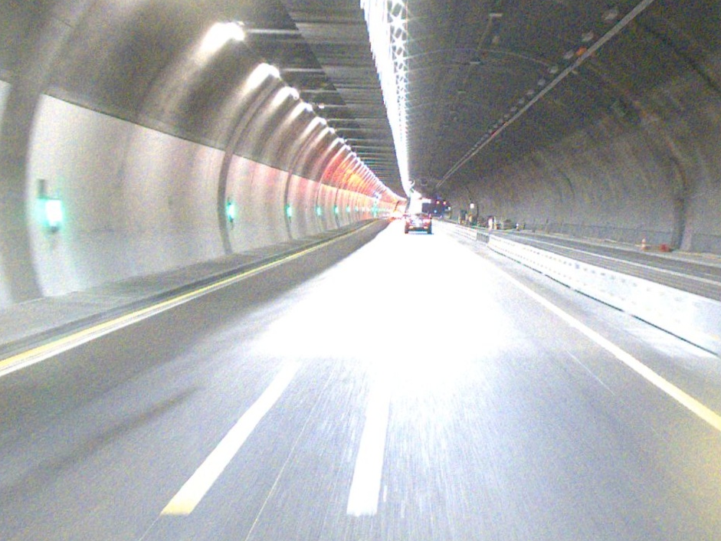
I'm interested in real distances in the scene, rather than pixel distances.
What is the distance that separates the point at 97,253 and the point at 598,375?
13.4m

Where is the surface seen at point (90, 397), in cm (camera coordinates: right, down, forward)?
(-217, 97, 1021)

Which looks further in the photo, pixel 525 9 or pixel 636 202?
pixel 636 202

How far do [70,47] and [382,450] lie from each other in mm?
12916

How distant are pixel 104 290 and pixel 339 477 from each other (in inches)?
586

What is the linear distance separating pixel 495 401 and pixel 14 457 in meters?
3.95

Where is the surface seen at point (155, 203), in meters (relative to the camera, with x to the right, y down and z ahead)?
(-4.63, -1.46, 28.41)

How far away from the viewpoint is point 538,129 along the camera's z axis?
250 ft

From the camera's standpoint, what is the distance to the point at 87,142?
873 inches

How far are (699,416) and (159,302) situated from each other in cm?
1254

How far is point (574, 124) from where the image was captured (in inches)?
2519

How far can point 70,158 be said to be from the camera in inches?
836

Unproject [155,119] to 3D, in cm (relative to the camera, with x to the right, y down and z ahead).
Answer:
(-440, -309, 2681)

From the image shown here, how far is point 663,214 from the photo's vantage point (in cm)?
5319

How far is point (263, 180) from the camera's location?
48.6 meters

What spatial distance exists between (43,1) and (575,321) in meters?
8.49

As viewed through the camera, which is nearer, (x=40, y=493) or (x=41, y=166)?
(x=40, y=493)

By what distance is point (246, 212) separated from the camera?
145 ft

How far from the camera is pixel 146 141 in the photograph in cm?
2669

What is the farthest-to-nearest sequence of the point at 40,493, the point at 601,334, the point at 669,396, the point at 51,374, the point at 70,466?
1. the point at 601,334
2. the point at 51,374
3. the point at 669,396
4. the point at 70,466
5. the point at 40,493

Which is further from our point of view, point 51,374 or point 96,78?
point 96,78

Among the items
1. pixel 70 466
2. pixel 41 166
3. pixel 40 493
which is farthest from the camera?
pixel 41 166

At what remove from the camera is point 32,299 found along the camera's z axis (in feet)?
61.0
